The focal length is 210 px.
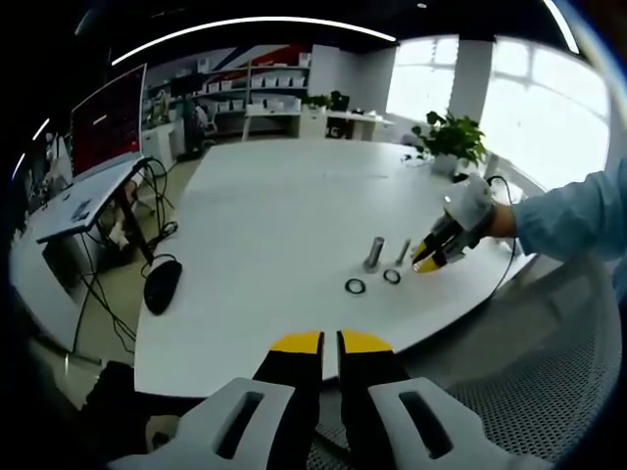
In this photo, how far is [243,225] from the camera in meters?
0.449

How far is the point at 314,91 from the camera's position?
4.229 meters

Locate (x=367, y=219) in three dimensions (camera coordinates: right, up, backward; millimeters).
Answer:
(105, 47, -512)

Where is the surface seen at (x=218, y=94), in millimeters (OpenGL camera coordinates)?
(-2624, 3542, -3680)

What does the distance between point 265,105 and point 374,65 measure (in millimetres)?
2877

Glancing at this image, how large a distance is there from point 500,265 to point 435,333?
343 millimetres

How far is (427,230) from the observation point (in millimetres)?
508

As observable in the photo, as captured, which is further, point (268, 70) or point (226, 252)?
point (268, 70)

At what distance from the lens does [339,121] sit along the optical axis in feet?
10.116

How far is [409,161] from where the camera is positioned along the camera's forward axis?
103.9cm

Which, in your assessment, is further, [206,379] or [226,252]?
[226,252]

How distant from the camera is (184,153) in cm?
315.0

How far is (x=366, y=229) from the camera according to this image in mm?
479

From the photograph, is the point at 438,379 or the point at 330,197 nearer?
the point at 438,379

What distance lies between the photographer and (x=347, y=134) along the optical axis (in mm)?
3179

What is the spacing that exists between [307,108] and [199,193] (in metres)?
2.905

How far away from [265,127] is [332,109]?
2.265 meters

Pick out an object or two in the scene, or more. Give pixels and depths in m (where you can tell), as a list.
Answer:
- potted plant (454, 140): 0.811 m
- black mouse (164, 284): 0.272 m
- blue sleeve (573, 217)
